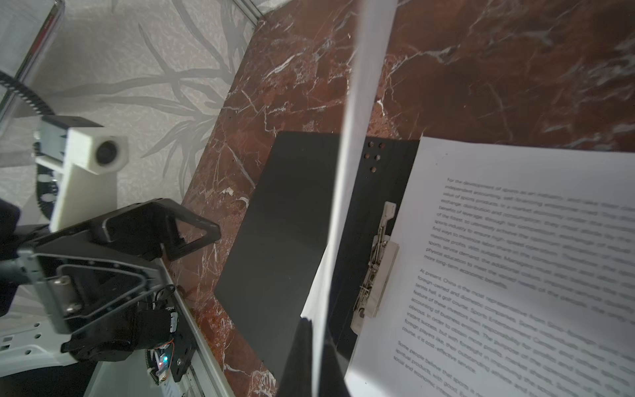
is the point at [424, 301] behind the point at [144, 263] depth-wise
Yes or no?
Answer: Yes
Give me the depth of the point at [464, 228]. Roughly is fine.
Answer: 20 centimeters
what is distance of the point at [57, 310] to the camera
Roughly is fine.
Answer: 16 centimeters
